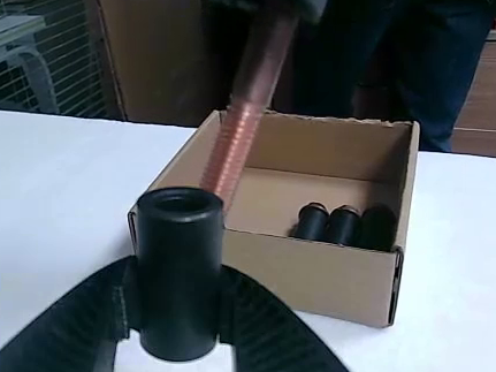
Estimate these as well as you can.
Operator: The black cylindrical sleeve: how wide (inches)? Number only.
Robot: 0.8
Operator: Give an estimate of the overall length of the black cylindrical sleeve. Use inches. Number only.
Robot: 1.7
